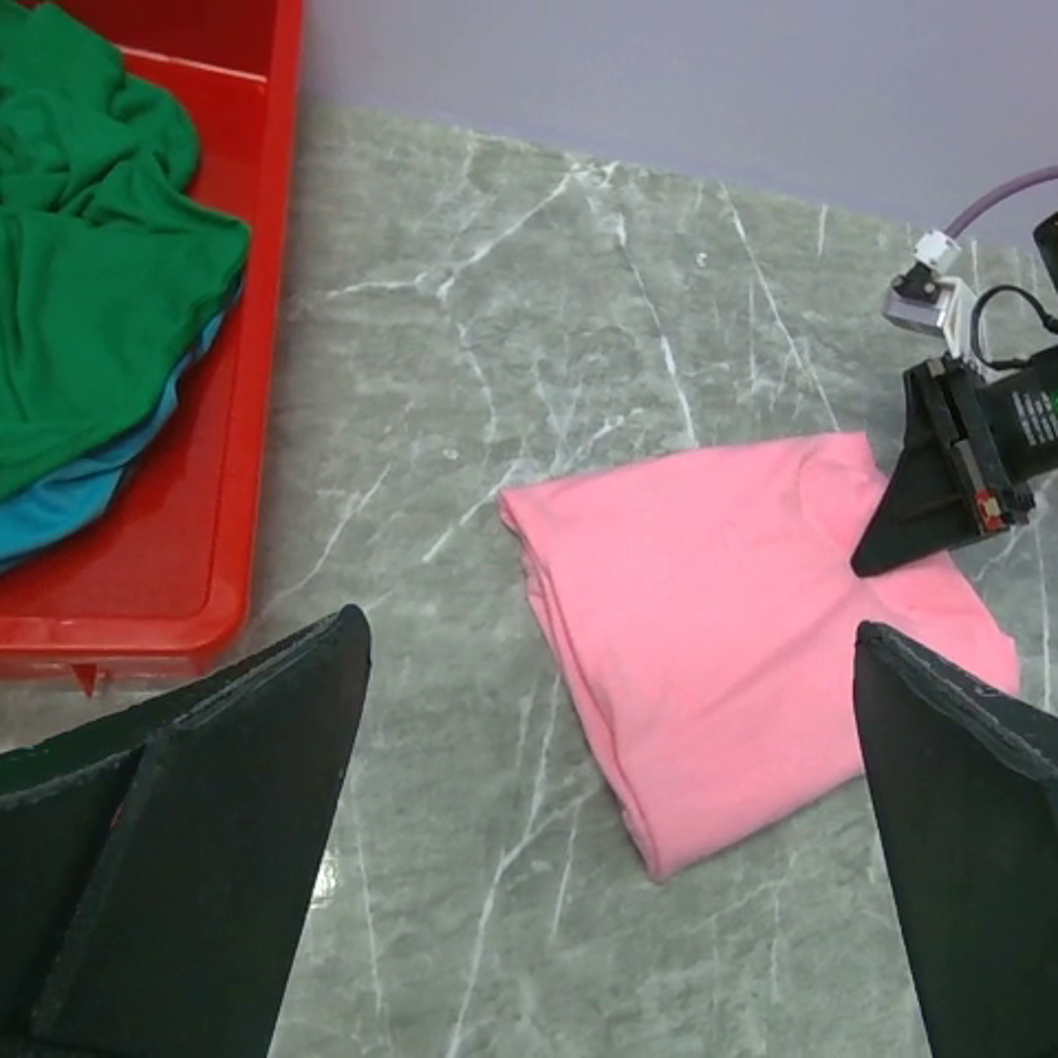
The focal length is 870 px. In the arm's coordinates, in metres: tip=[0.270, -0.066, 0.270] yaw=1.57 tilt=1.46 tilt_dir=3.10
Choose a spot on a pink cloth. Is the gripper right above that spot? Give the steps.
Pink cloth: pixel (697, 596)
Where the gripper would land: (419, 892)
Error right in the image ≈ 0.124 m
Error up in the image ≈ 0.159 m
Image right, in the arm's axes = (cos(yaw), sin(yaw)) = (cos(1.57), sin(1.57)) = (0.001, 1.000)
Image up, in the arm's axes = (-sin(yaw), cos(yaw)) = (-1.000, 0.001)
Move = error right × image right + error up × image up = 0.124 × (0.001, 1.000) + 0.159 × (-1.000, 0.001) = (-0.159, 0.124) m
New position = tip + move = (0.270, -0.066) + (-0.159, 0.124) = (0.111, 0.058) m
Distance to move = √((-0.159)² + 0.124²) = 0.202 m
Lined up (within 0.02 m)? 0.202 ≥ 0.02, so no
